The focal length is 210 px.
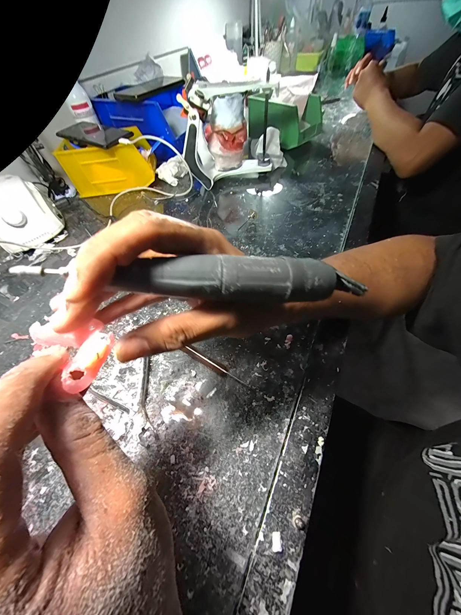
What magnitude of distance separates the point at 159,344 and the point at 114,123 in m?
0.669

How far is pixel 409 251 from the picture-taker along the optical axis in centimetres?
22.6

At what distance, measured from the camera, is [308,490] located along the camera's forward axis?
0.177 metres

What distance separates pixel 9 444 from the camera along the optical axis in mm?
67

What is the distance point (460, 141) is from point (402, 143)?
96mm

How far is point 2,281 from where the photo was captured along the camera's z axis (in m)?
0.339

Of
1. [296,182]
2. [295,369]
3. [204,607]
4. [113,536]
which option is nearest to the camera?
[113,536]

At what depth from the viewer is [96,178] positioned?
17.82 inches

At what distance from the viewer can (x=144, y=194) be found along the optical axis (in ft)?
1.490

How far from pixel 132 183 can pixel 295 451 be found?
0.552m

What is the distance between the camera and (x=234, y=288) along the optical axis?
11.5cm

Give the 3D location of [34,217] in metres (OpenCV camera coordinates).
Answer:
(-0.332, -0.150, 0.363)

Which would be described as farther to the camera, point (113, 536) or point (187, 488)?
point (187, 488)

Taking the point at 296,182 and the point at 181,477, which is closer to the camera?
the point at 181,477

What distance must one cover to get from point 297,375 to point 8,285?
1.451 feet

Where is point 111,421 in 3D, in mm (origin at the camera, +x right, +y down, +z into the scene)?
(-120, 115, 214)

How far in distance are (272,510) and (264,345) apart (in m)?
0.143

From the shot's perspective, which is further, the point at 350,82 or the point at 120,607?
the point at 350,82

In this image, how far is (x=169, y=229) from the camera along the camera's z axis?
10.6 cm

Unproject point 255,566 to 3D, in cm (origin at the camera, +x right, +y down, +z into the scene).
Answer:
(1.8, 18.9, 15.5)

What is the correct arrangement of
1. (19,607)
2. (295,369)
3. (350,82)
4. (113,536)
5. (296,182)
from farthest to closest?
(350,82) → (296,182) → (295,369) → (113,536) → (19,607)

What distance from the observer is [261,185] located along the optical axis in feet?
1.566

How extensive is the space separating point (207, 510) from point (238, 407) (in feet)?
0.266
